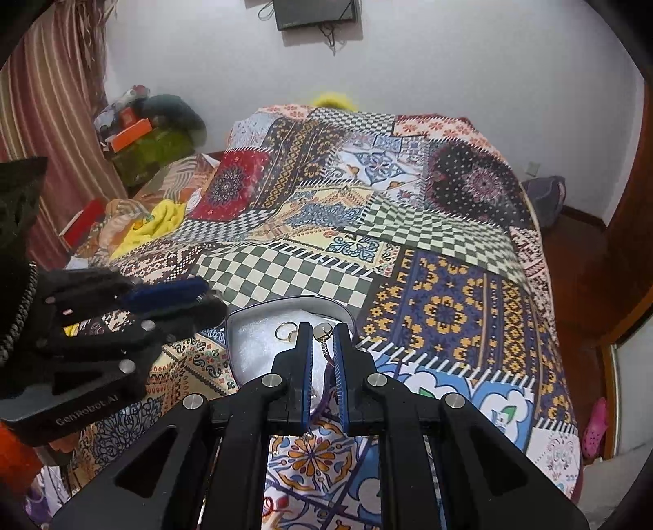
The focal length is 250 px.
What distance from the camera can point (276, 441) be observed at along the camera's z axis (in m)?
0.15

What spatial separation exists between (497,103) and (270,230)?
137.7cm

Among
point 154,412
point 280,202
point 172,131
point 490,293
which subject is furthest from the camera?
point 172,131

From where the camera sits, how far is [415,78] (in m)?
0.92

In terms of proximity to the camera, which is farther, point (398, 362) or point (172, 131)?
point (172, 131)

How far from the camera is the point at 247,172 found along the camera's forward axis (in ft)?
1.76

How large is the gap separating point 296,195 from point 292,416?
1.521 ft

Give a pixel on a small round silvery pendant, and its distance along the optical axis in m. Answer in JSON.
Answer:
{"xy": [324, 330], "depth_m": 0.188}

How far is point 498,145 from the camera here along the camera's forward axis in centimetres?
102.0

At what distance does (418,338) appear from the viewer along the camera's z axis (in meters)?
0.20

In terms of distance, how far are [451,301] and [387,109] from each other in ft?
4.17

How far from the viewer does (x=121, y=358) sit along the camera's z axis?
0.08 m

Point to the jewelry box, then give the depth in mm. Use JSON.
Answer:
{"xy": [261, 346], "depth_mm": 183}

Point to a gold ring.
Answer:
[284,331]

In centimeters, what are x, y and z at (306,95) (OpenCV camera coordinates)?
(-6.7, -95.7, 114.5)

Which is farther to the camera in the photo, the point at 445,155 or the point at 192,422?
the point at 445,155

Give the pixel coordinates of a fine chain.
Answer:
[326, 354]

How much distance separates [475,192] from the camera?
435 millimetres

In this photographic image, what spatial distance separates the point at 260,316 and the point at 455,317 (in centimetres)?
17.3

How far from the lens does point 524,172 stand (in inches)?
41.58

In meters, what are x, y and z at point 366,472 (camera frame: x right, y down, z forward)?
(0.033, 0.139, 0.129)
